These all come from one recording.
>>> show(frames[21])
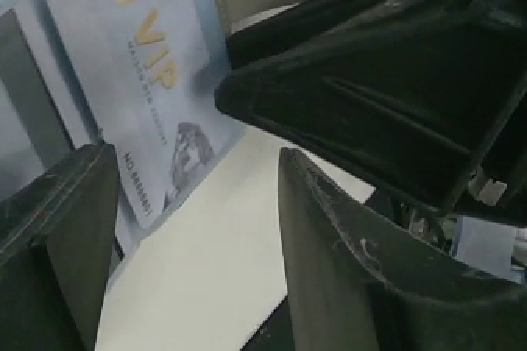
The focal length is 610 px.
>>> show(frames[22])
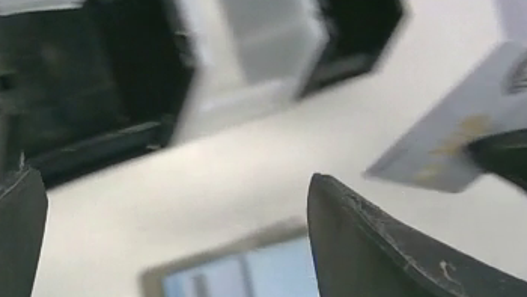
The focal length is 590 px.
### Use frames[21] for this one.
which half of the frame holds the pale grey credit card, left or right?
Left.

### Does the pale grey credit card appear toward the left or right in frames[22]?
Right.

